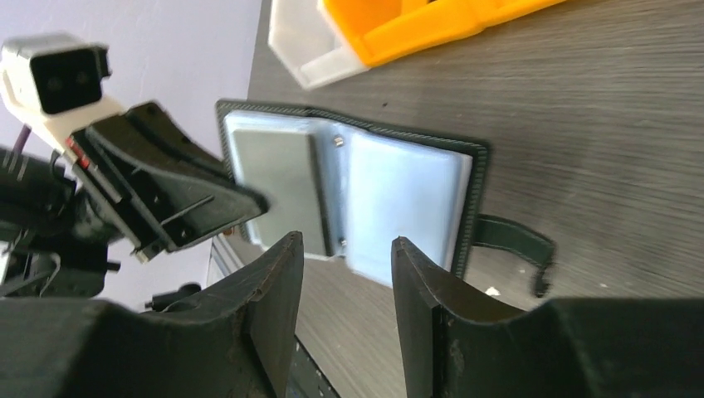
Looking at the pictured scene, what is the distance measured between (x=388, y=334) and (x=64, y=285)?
0.28 meters

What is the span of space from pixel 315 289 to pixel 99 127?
11.20 inches

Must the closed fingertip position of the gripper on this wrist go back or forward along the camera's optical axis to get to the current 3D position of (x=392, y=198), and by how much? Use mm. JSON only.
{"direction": "forward", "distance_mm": 36}

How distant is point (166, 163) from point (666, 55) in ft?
0.93

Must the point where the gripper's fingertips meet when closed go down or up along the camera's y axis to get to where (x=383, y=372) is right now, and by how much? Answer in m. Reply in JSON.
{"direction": "down", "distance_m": 0.140}

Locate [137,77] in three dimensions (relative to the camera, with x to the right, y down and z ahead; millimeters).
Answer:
(-386, -219, 634)

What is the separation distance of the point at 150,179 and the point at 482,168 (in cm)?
21.1

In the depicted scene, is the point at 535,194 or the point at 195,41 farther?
the point at 195,41

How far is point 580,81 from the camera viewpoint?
0.20 meters

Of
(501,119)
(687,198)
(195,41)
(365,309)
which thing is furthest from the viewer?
(195,41)

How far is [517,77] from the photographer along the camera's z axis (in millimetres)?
234

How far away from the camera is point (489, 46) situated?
0.25 metres

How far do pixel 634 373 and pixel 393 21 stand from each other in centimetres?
28.2

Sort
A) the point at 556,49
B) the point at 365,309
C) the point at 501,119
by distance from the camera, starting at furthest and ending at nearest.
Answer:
the point at 365,309
the point at 501,119
the point at 556,49

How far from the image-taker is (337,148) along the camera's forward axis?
19.5 centimetres

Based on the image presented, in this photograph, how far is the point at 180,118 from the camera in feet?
2.26

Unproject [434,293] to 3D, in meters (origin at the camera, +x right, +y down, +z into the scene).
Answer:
(0.019, 0.022, 0.083)

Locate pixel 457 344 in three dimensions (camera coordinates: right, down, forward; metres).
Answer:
(0.016, 0.022, 0.054)

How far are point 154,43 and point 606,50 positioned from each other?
68.9 centimetres

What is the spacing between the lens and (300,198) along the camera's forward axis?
8.41 inches

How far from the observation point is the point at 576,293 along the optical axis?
198 millimetres

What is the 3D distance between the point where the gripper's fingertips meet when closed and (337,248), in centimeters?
7.9

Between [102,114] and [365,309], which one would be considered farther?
[365,309]

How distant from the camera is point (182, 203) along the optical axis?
0.799ft

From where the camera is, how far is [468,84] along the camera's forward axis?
26.6cm

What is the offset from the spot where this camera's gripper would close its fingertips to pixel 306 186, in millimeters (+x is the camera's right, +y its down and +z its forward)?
(-24, -25, 58)

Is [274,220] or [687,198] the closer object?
[687,198]
